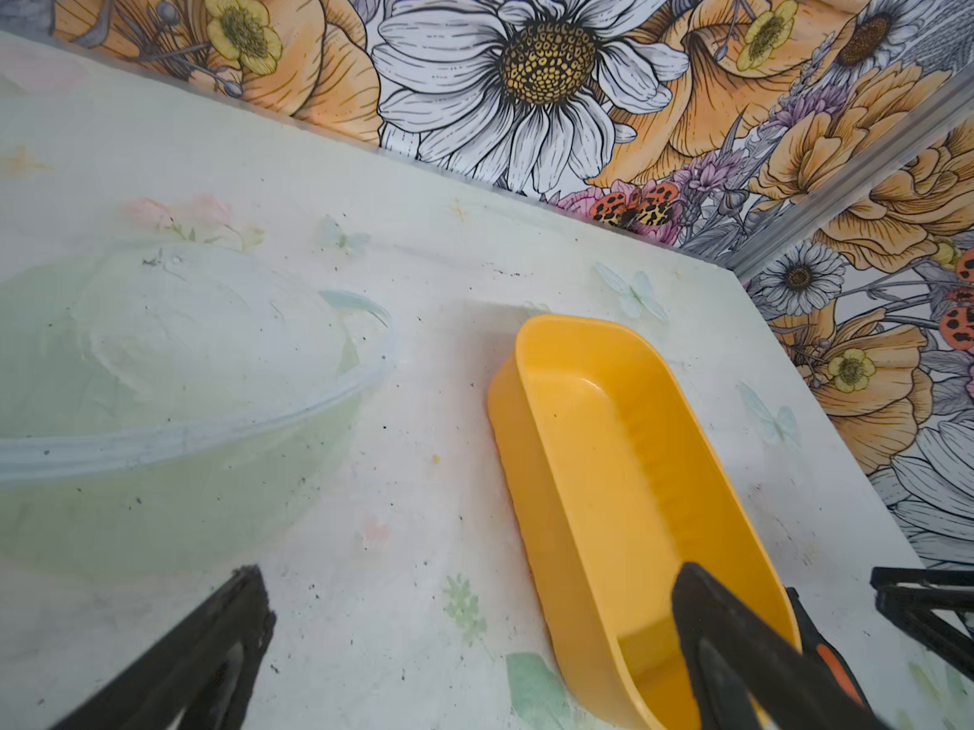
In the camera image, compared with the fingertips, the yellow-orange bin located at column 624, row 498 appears higher.
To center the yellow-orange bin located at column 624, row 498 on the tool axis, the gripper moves 0.129 metres to the right and 0.167 metres down.
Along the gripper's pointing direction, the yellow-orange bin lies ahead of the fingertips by 0.198 metres.
